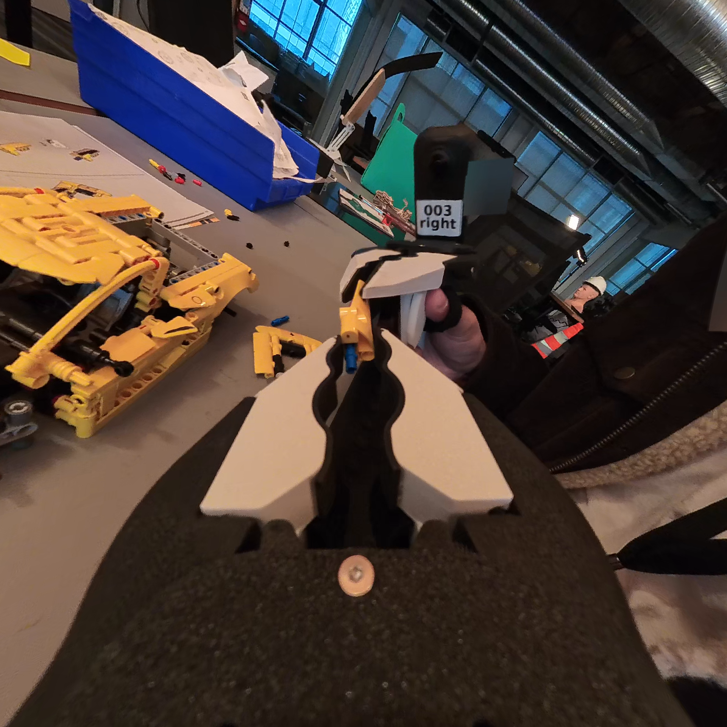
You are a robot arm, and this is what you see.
Who is nearer to the camera, the point at (188, 47) or the point at (607, 58)?
=> The point at (188, 47).
Estimate the camera's range to the point at (609, 582).
=> Approximately 53 millimeters.
Camera distance of the point at (692, 282)?
=> Approximately 225 millimeters.
Estimate depth: the point at (714, 113).
=> Approximately 3367 millimeters.
between the point at (666, 195) and the point at (664, 707) which is further from camera
=> The point at (666, 195).
How far do you reckon the point at (714, 113) is from the point at (607, 58)?
=> Approximately 1338 millimeters.
